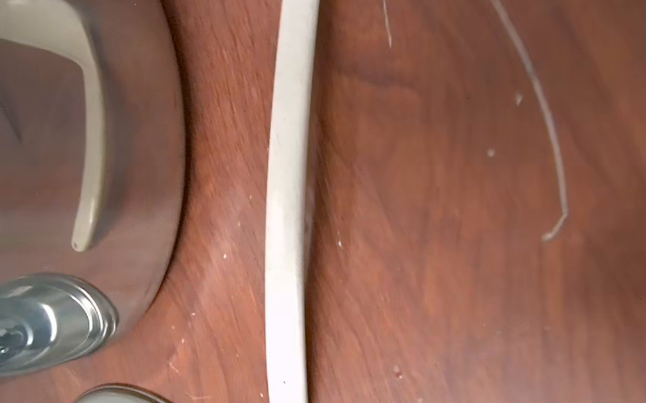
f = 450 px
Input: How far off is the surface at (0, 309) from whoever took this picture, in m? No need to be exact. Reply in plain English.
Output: From the viewpoint of this photo, the surface at (0, 309) is 0.17 m away.
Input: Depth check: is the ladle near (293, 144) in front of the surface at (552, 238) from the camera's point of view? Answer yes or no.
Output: No
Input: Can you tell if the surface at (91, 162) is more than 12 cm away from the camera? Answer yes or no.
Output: Yes
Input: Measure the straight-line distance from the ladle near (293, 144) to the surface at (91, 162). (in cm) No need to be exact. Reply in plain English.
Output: The real-world distance between the ladle near (293, 144) and the surface at (91, 162) is approximately 8 cm.
